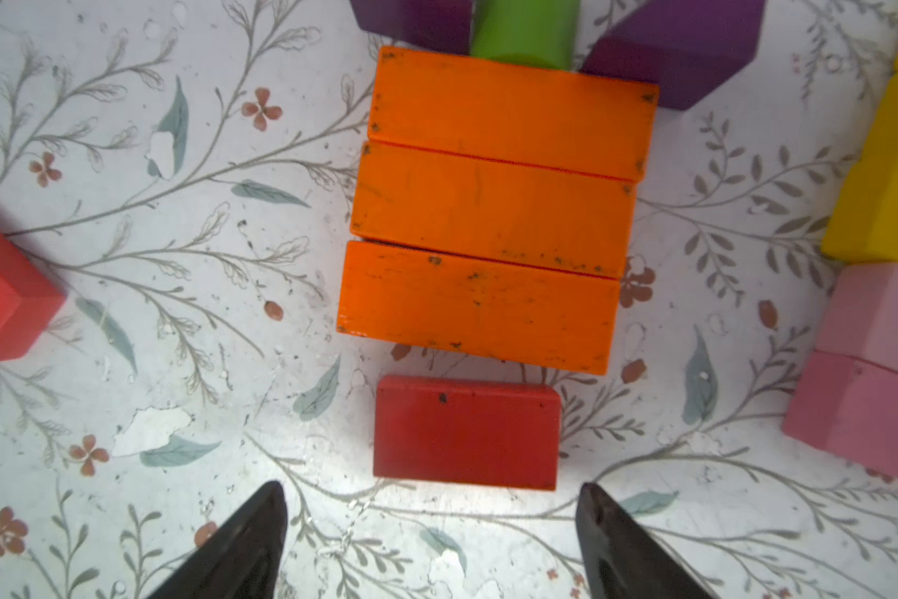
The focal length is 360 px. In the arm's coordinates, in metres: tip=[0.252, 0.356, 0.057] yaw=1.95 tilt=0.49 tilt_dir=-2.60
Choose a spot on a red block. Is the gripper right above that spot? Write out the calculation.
Red block: pixel (456, 431)
Going straight down, the gripper lands at: (440, 467)
Offset right in the image ≈ 0.004 m
Offset up in the image ≈ 0.011 m
Image right, in the arm's axes = (cos(yaw), sin(yaw)) = (cos(1.95), sin(1.95)) = (-0.370, 0.929)
Image up, in the arm's axes = (-sin(yaw), cos(yaw)) = (-0.929, -0.370)
Move = offset right * image right + offset up * image up = 0.004 * (-0.370, 0.929) + 0.011 * (-0.929, -0.370) = (-0.012, 0.000) m
Goal = tip + move = (0.252, 0.356) + (-0.012, 0.000) = (0.240, 0.356) m
Distance to move = sqrt((-0.012)^2 + 0.000^2) = 0.012 m
Lined up (within 0.02 m)? 0.012 < 0.02, so yes
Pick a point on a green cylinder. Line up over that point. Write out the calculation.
Green cylinder: pixel (524, 32)
Going straight down, the gripper lands at: (440, 467)
Offset right in the image ≈ 0.025 m
Offset up in the image ≈ 0.128 m
Image right, in the arm's axes = (cos(yaw), sin(yaw)) = (cos(1.95), sin(1.95)) = (-0.370, 0.929)
Image up, in the arm's axes = (-sin(yaw), cos(yaw)) = (-0.929, -0.370)
Move = offset right * image right + offset up * image up = 0.025 * (-0.370, 0.929) + 0.128 * (-0.929, -0.370) = (-0.128, -0.024) m
Goal = tip + move = (0.252, 0.356) + (-0.128, -0.024) = (0.124, 0.332) m
Distance to move = sqrt((-0.128)^2 + (-0.024)^2) = 0.130 m
Lined up before moving (within 0.02 m)? 0.130 >= 0.02, so no
